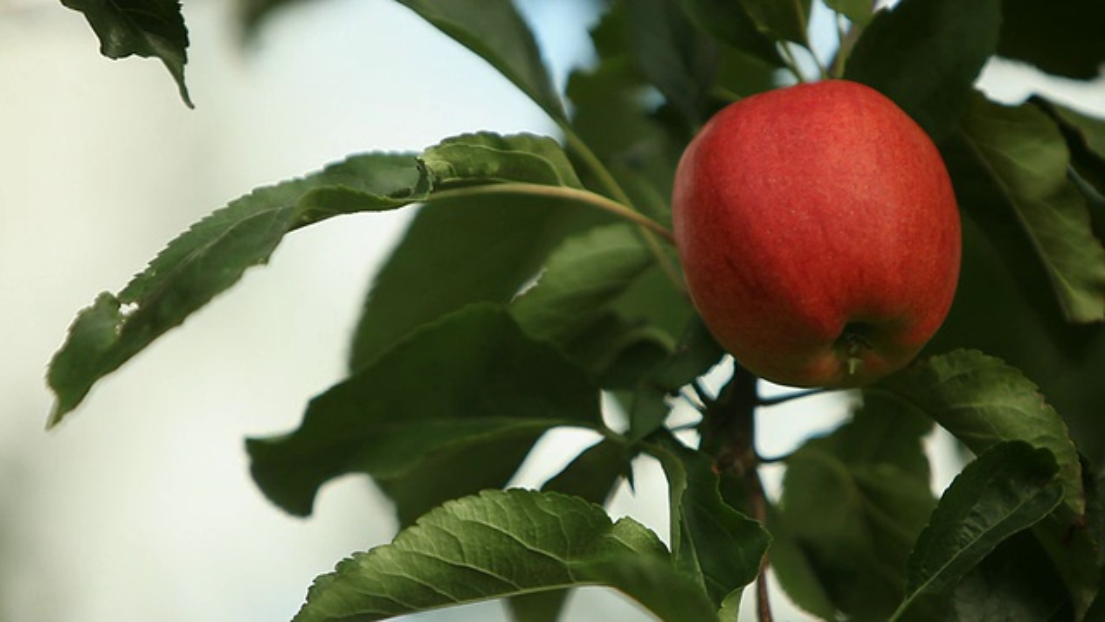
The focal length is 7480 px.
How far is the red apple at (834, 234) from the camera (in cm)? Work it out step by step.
Edges: (828, 79), (828, 390)
Physical span ~ 7.2 cm
Span in the image = 390 - 79 = 311 px
Depth = focal length * physical span / span in the image = 7480 * 7.2 / 311 = 173.2 cm
